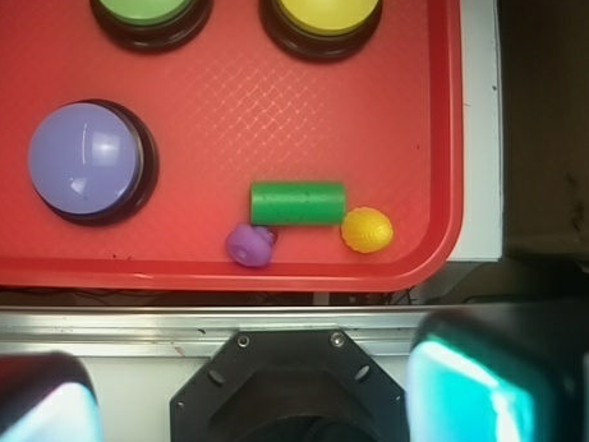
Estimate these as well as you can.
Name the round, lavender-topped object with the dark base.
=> A push button
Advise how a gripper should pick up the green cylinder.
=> Grip across its curved sides
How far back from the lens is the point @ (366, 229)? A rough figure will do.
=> Roughly 276 millimetres
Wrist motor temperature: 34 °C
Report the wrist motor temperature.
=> The wrist motor temperature is 34 °C.
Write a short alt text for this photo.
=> A red tray holds colorful domed buttons and a few small toy-like objects, seen from above a robot gripper.
